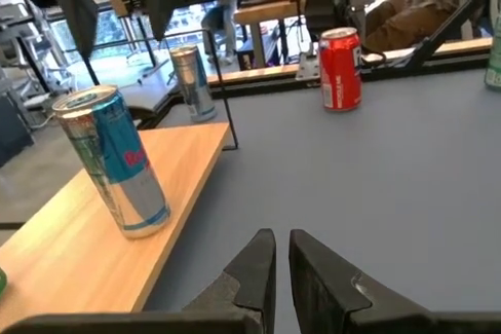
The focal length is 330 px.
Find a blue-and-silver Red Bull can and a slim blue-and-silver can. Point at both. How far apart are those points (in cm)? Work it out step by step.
Blue-and-silver Red Bull can: pixel (90, 111), depth ≈ 25.3 cm
Slim blue-and-silver can: pixel (184, 54), depth ≈ 58.4 cm
Offset in the image plane ≈ 17.5 cm
Depth offset = 58.4 − 25.3 = 33.1 cm
Straight-line distance = √(offset in the image plane² + depth offset²) = √(17.5² + 33.1²) = 37.4 cm
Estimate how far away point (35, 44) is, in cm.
360.2
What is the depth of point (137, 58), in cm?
393.2
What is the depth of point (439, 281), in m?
0.274
